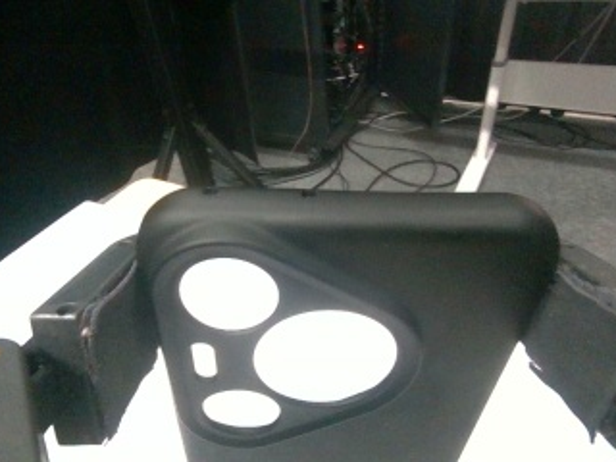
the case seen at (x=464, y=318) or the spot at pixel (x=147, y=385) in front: the case seen at (x=464, y=318)
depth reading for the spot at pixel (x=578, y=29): 150.2 centimeters
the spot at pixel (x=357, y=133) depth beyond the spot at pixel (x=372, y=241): 184.3 centimeters
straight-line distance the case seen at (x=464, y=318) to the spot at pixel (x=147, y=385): 31.8 centimeters
